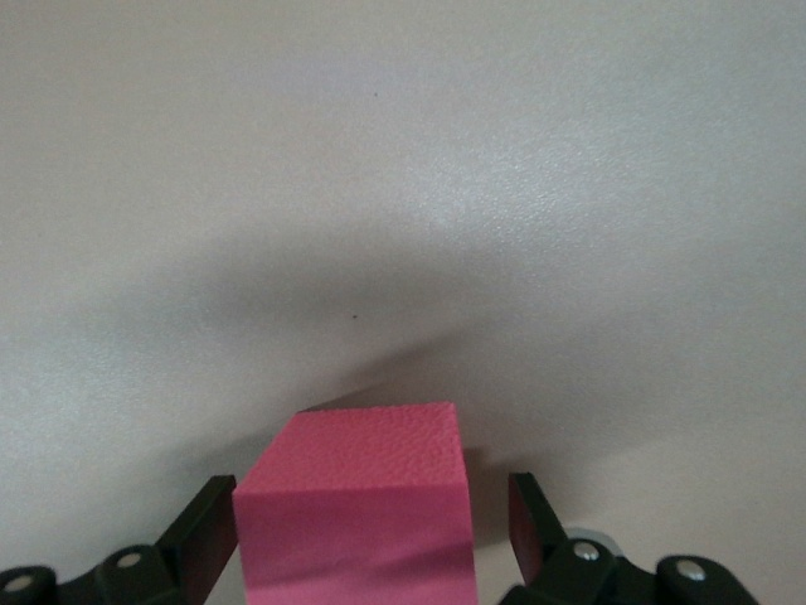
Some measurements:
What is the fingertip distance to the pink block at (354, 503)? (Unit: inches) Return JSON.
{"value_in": 2}
